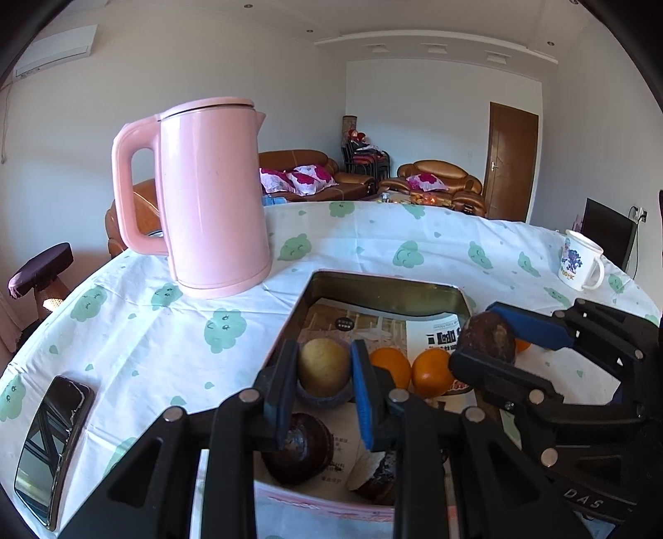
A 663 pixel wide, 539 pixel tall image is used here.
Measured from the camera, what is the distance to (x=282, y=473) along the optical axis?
0.347ft

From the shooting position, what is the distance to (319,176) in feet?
9.311

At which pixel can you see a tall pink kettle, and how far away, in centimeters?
[211, 195], 24.0 centimeters

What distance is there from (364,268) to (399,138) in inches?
169.96

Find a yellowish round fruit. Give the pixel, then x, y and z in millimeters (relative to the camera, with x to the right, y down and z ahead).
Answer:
(323, 366), at (0, 34, 101)

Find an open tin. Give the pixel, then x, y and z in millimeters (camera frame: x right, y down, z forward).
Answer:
[385, 290], at (60, 7, 244)

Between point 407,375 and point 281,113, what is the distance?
3.541 meters

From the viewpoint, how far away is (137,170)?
159.0 centimetres

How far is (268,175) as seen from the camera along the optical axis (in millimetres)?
2252

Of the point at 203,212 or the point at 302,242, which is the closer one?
the point at 203,212

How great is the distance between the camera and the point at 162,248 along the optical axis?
10.27 inches

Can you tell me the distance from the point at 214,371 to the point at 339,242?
268 mm

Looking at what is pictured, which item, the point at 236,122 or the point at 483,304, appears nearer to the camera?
the point at 236,122

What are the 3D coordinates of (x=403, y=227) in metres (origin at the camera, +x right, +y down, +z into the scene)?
(0.133, -0.094, 0.404)

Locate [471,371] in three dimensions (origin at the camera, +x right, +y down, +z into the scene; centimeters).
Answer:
(6.7, 4.0, 9.6)

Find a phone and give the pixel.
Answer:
[50,443]

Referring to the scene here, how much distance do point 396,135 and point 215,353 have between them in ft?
14.881

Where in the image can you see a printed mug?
(581, 262)

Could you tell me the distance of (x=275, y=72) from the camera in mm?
2379

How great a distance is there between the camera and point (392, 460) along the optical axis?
96mm

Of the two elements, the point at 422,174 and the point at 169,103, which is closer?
the point at 169,103

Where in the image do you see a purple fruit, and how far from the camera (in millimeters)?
(301, 447), 113 millimeters

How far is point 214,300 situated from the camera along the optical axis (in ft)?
0.911
